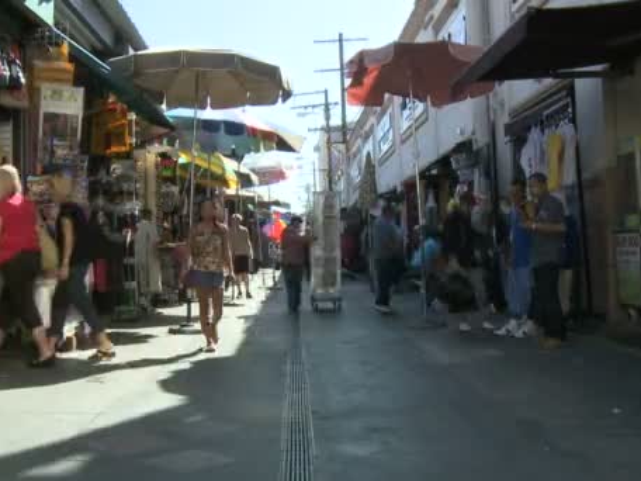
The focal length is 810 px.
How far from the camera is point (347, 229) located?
25.5 metres

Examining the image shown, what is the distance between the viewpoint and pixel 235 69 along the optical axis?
931cm

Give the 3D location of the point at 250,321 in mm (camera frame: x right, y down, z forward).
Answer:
(-1024, 1190, 11867)

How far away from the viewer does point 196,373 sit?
726 cm

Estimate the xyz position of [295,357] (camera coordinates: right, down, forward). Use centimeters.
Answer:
(-25, 118, 813)

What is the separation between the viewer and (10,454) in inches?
182

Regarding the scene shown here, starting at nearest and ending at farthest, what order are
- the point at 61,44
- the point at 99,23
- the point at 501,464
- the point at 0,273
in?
the point at 501,464, the point at 0,273, the point at 61,44, the point at 99,23

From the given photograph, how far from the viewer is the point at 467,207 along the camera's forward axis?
13.3 meters

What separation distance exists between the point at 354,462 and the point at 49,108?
5.99 metres

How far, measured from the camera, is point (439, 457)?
4.50 m

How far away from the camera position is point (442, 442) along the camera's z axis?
189 inches

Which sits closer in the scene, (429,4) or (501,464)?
(501,464)

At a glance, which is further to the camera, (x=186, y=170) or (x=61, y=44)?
(x=186, y=170)

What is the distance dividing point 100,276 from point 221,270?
2455 millimetres

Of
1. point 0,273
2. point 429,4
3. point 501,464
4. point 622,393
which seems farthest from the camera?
point 429,4

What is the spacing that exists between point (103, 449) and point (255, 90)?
7.15 m

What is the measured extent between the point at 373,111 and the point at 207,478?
1184 inches

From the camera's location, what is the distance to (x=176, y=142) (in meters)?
16.9

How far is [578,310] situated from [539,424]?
5.38 meters

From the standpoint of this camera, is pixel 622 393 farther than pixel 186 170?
No

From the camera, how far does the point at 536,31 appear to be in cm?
740

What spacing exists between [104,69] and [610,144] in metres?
5.99

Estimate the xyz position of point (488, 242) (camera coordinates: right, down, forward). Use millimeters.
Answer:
(2198, 28, 10574)
